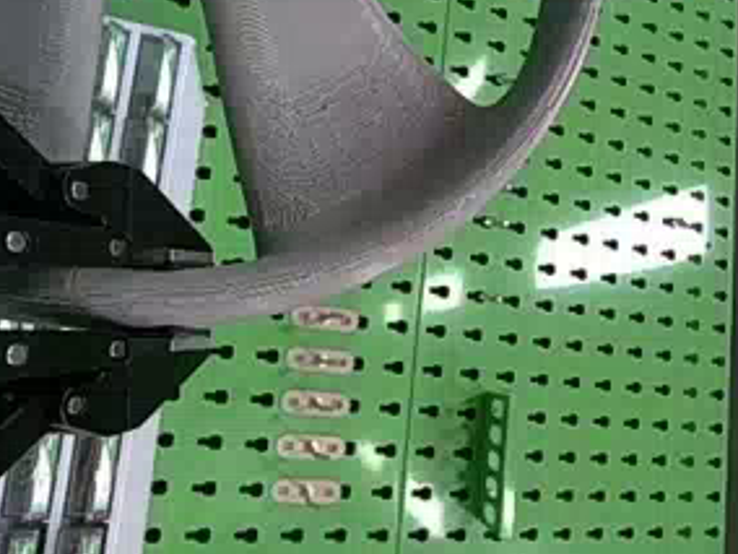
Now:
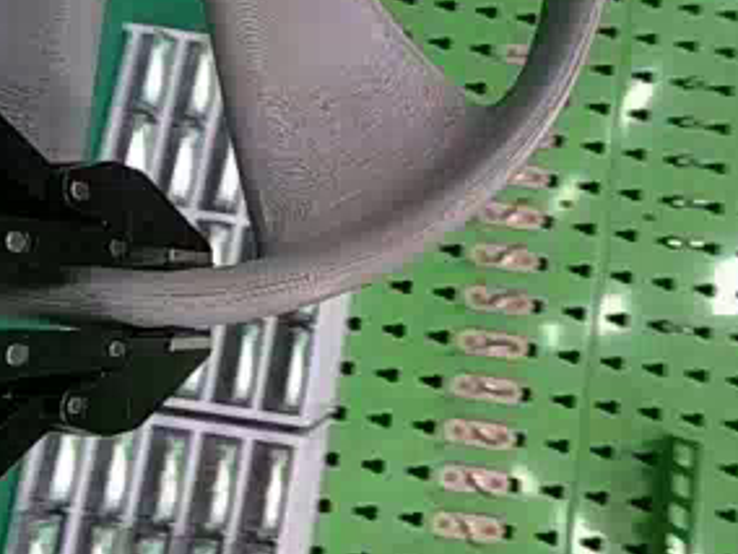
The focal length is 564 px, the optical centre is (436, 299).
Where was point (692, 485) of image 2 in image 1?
[504, 432]
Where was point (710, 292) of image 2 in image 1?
[518, 266]
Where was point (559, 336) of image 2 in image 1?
[388, 309]
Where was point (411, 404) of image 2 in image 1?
[247, 381]
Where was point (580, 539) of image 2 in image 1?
[411, 491]
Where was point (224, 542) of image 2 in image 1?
[47, 530]
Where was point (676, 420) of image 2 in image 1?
[492, 378]
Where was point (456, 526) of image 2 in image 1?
[295, 492]
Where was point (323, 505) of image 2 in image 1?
[158, 487]
